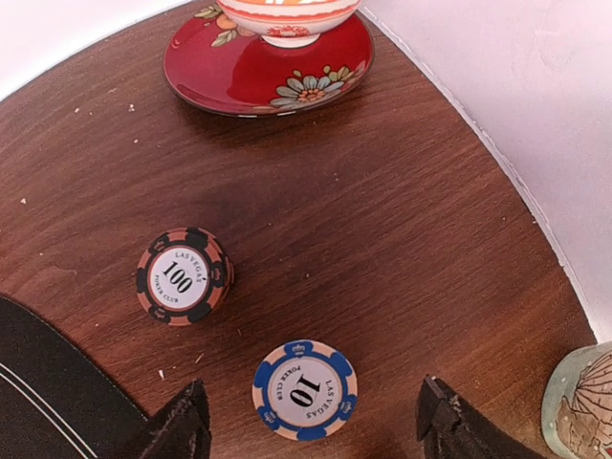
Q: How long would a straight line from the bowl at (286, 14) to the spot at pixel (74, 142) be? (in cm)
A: 18.1 cm
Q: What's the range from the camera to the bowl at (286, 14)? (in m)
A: 0.164 m
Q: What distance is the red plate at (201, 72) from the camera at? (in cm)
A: 20.7 cm
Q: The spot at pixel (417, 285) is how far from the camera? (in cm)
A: 16.8 cm
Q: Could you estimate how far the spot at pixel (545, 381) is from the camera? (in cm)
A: 14.7 cm
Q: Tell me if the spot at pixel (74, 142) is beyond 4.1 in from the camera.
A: Yes
